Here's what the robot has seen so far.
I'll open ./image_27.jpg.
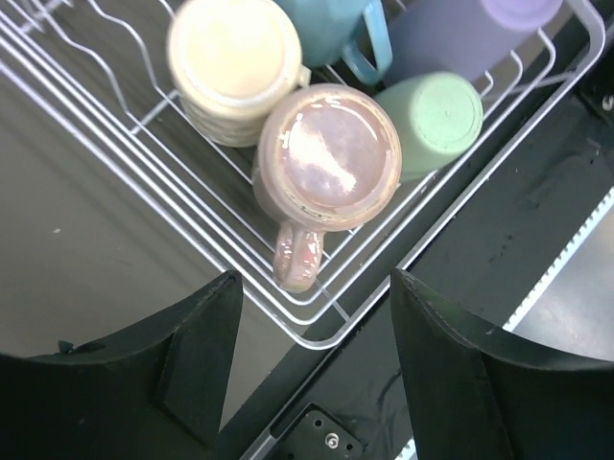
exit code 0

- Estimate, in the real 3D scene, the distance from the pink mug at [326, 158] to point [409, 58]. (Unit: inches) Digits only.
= 5.4
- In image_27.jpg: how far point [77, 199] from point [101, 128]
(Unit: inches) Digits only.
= 2.5
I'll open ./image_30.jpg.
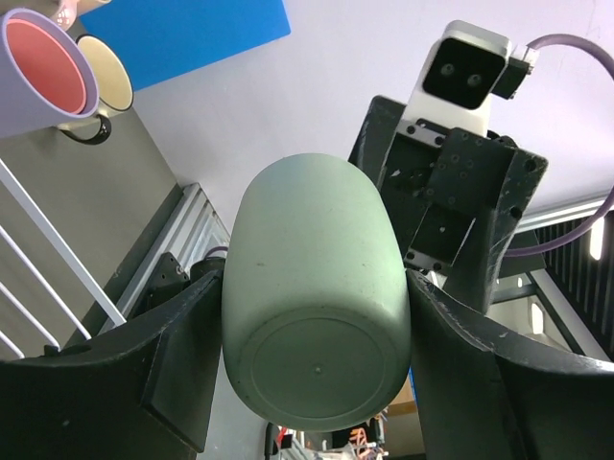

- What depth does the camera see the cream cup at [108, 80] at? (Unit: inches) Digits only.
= 17.6
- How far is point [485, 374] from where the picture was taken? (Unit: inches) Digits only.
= 3.0
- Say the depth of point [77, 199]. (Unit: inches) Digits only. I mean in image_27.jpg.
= 12.5
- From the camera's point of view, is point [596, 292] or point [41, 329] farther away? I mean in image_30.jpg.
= point [596, 292]
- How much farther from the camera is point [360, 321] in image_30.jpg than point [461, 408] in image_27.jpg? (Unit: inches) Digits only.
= 1.0
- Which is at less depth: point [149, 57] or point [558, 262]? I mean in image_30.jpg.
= point [149, 57]
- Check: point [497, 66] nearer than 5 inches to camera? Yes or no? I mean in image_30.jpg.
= no
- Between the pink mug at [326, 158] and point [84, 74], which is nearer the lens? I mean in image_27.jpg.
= pink mug at [326, 158]
